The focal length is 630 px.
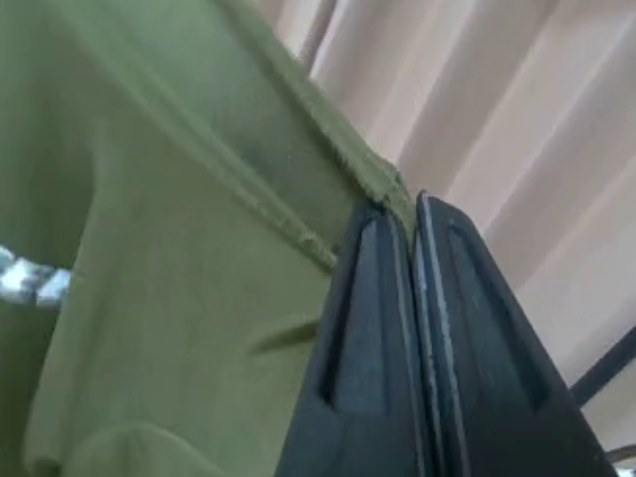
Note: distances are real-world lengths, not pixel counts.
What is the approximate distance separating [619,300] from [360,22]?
1.713ft

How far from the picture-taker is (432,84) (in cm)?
86.5

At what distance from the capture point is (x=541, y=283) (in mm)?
903

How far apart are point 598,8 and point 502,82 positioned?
139 mm

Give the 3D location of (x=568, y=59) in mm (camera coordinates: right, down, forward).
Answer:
(310, -220, 767)

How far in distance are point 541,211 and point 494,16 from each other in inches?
10.51

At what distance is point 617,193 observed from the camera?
78.1cm

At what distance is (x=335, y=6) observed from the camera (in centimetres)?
90.4

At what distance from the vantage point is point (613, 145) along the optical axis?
0.760 m

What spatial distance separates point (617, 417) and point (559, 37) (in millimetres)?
472

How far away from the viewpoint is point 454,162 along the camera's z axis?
89.3 cm

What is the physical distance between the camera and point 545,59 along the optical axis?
2.557 feet

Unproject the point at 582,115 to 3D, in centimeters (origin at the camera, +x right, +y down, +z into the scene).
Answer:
(33.3, -15.3, 77.9)

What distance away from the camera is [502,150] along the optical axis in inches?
34.13

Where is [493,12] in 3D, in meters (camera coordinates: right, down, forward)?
(0.216, -0.276, 0.770)

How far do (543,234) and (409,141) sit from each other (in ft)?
0.760

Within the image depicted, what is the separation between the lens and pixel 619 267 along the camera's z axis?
2.719 feet

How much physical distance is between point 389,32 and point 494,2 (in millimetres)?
154
